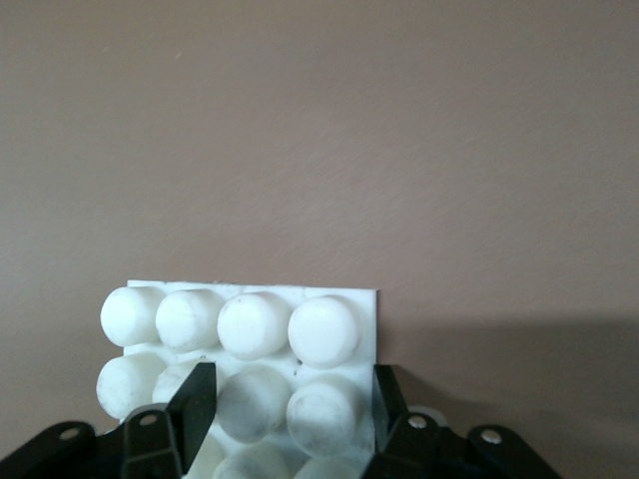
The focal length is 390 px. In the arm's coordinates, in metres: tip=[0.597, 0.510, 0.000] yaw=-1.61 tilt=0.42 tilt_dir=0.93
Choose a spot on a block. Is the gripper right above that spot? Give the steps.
Block: pixel (292, 348)
Going straight down, the gripper lands at: (296, 381)
Error right in the picture ~ 0.006 m
Error up in the picture ~ 0.016 m
Picture right, in the arm's axes = (cos(yaw), sin(yaw)) = (cos(-1.61), sin(-1.61)) = (-0.039, -0.999)
Picture up, in the arm's axes = (-sin(yaw), cos(yaw)) = (0.999, -0.039)
Move = error right * picture right + error up * picture up = 0.006 * (-0.039, -0.999) + 0.016 * (0.999, -0.039) = (0.016, -0.007) m
Target = tip + move = (0.597, 0.510) + (0.016, -0.007) = (0.613, 0.503) m
Distance to move = sqrt(0.016**2 + (-0.007)**2) = 0.017 m
Lined up (within 0.02 m)? 0.017 < 0.02, so yes
